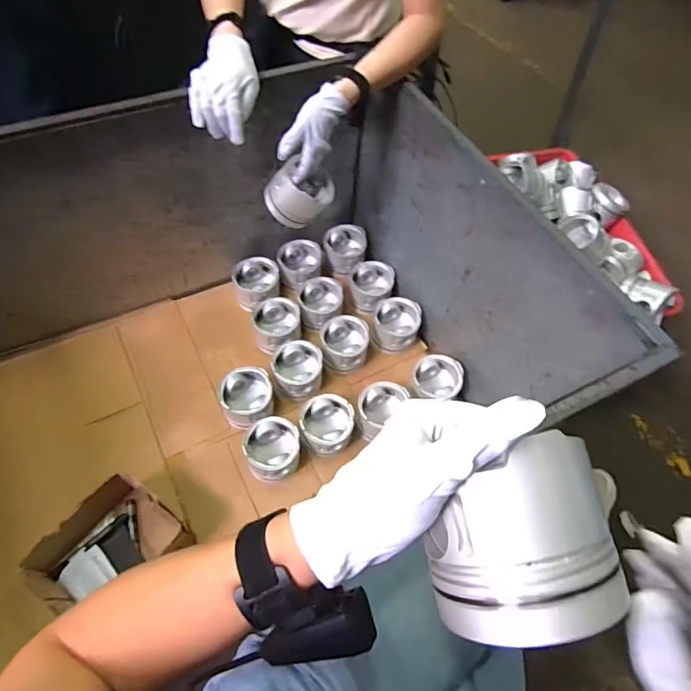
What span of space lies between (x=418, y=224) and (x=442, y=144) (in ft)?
0.57

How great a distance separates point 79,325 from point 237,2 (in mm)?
724

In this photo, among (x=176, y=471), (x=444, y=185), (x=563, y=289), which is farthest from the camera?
(x=176, y=471)

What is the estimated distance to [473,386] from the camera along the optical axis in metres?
0.94

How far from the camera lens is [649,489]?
1128mm

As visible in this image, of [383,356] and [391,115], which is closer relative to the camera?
[391,115]

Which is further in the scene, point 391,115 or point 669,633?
point 391,115

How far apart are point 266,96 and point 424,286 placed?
46.6cm

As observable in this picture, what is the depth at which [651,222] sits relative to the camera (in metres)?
2.11

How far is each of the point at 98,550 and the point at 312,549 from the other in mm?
729

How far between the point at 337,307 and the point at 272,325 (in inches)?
5.93

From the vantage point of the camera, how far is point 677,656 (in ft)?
0.81

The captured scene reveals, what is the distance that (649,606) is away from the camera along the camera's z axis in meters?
0.25

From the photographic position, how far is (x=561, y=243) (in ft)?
2.02

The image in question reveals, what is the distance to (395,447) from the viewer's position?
0.26 meters

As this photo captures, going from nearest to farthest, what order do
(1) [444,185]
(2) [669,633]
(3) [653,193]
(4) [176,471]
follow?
(2) [669,633] → (1) [444,185] → (4) [176,471] → (3) [653,193]

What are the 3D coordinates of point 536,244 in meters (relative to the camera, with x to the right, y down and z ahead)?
(0.272, -0.143, 0.654)

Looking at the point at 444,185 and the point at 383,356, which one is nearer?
the point at 444,185

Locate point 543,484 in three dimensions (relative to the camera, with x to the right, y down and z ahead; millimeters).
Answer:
(107, 75, 250)

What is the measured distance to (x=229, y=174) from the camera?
0.90m

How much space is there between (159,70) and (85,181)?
1.711 ft

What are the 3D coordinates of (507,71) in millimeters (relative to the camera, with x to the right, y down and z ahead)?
(780, -1322, 2221)

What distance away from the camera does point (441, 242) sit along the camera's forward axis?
85.3 cm
